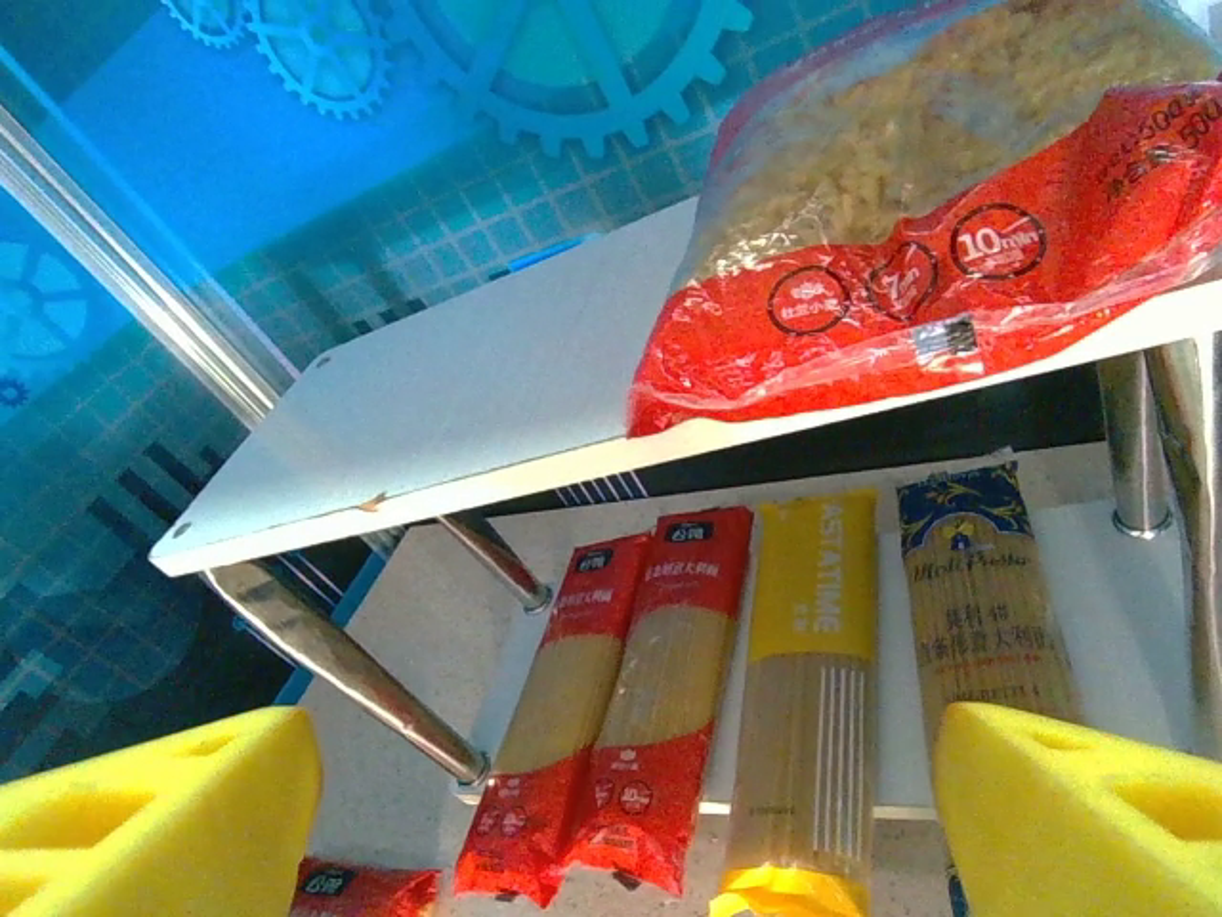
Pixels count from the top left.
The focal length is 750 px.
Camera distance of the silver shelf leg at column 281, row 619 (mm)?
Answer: It's 452 millimetres away.
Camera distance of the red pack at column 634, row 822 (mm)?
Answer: It's 433 millimetres away.
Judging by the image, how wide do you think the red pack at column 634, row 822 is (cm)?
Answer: Looks like 7.4 centimetres.
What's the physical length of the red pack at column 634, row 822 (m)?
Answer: It's about 0.270 metres long.
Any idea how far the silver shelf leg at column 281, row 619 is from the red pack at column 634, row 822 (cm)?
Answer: It's about 24.3 centimetres.
